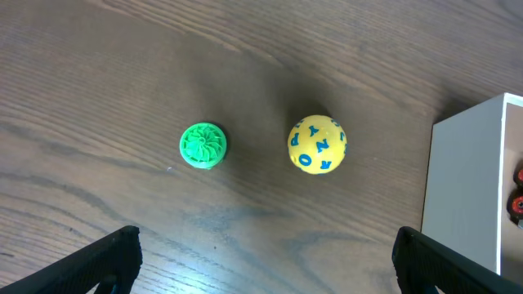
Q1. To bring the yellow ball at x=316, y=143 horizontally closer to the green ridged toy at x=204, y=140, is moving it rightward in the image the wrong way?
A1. Yes.

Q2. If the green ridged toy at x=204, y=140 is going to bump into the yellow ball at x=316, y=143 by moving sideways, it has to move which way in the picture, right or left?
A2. Right.

